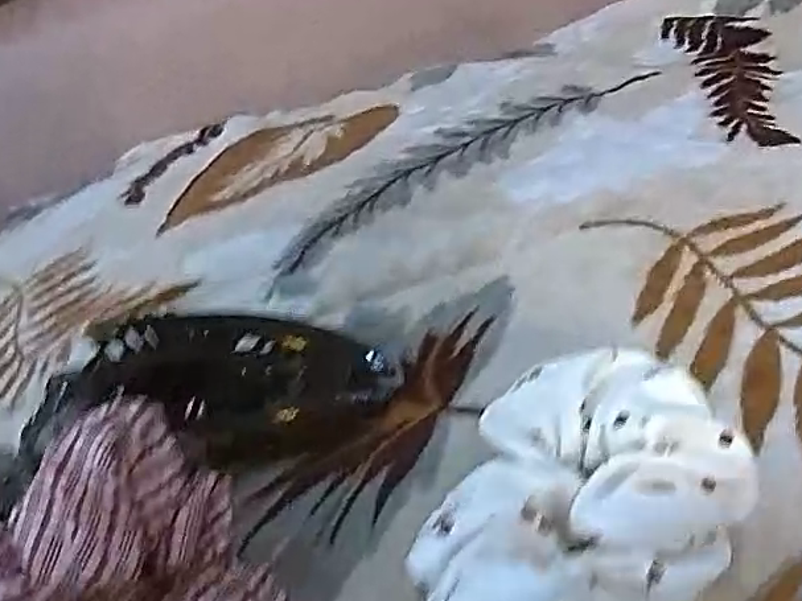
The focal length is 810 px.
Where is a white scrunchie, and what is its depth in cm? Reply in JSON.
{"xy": [599, 511], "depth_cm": 18.4}
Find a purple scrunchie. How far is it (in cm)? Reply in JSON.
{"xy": [136, 551], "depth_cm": 18.4}
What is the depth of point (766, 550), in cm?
19.6
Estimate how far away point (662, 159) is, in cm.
35.7
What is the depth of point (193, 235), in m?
0.411
